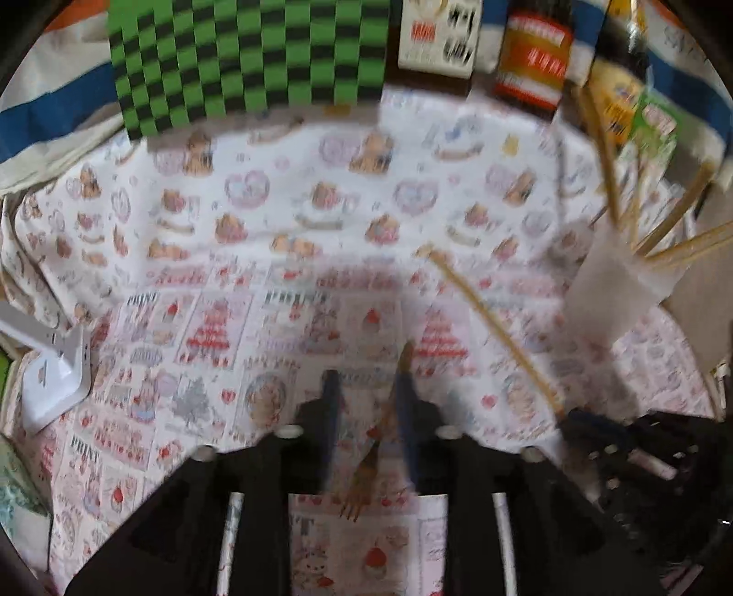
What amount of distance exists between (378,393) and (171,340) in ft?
0.551

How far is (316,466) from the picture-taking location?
0.073m

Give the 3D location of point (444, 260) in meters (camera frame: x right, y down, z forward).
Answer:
(0.076, -0.044, 0.259)

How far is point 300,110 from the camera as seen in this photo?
0.147 metres

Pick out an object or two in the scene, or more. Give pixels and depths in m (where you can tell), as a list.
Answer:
- green checkered board (248, 60)
- fork (368, 471): 0.141 m
- white stand (55, 367)

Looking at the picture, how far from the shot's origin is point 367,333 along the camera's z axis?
0.669 feet

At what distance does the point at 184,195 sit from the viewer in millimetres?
180

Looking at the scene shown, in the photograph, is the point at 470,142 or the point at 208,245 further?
the point at 208,245

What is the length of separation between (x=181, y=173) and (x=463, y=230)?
24.5 cm

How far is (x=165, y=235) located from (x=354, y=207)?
6.91 inches

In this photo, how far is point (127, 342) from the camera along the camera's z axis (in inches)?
7.30

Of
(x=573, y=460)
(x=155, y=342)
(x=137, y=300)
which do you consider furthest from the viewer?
(x=137, y=300)

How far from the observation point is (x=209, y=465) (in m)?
0.061

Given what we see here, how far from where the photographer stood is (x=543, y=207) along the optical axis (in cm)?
21.8

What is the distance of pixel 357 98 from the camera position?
0.129 m

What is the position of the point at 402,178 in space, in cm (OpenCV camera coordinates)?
(2.9, -9.7, 19.7)

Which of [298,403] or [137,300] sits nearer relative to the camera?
[298,403]

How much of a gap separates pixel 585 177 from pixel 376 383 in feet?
0.873
